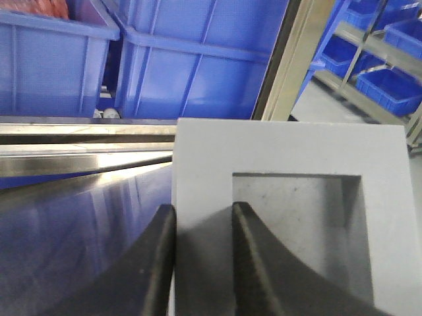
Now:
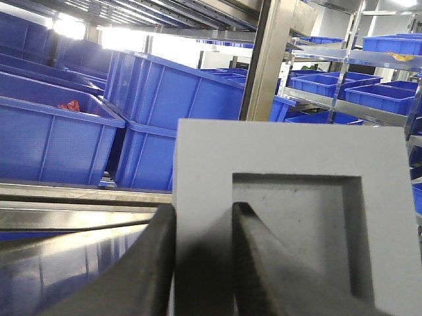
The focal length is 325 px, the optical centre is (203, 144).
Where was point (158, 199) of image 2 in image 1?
[169, 132]
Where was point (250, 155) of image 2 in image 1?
moved
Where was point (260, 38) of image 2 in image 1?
out of view
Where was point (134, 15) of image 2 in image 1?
out of view
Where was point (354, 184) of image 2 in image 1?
moved
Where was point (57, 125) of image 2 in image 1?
[21, 37]
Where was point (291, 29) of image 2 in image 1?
out of view
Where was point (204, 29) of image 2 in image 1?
out of view
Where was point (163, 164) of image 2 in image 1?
[175, 85]
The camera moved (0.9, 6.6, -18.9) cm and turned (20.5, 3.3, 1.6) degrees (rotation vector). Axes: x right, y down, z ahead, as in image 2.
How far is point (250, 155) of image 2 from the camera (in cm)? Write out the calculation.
In image 1: it moved, so can't triangulate
Estimated depth ≈ 11.8 cm
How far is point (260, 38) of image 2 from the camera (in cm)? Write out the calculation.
In image 1: out of view, so can't triangulate
Estimated depth ≈ 76.9 cm
